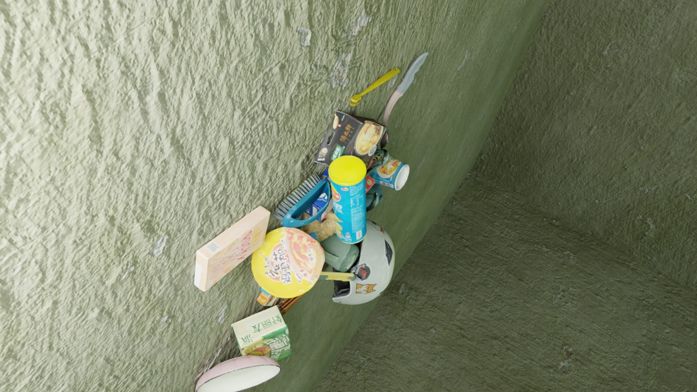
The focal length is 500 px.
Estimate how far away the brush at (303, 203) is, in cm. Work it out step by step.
Edge pixels: (281, 224), (328, 182)
True size parallel to the image plane ≈ 12.5 cm
Size in pixels = √((328 − 281)² + (224 − 182)²) = 63 px
Depth = focal length × true size ÷ size in pixels = 500 × 12.5 ÷ 63 = 99.2 cm
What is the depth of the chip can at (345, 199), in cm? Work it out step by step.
Edge pixels: (347, 155), (347, 243)
True size parallel to the image plane ≈ 17.8 cm
Size in pixels = 243 − 155 = 88 px
Depth = focal length × true size ÷ size in pixels = 500 × 17.8 ÷ 88 = 101.1 cm
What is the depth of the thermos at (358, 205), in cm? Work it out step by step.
Edge pixels: (361, 180), (361, 239)
True size parallel to the image plane ≈ 15.7 cm
Size in pixels = 239 − 180 = 59 px
Depth = focal length × true size ÷ size in pixels = 500 × 15.7 ÷ 59 = 133.1 cm
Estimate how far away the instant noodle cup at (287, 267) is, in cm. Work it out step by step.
Edge pixels: (250, 261), (324, 261)
True size parallel to the image plane ≈ 15.0 cm
Size in pixels = 324 − 250 = 74 px
Depth = focal length × true size ÷ size in pixels = 500 × 15.0 ÷ 74 = 101.4 cm
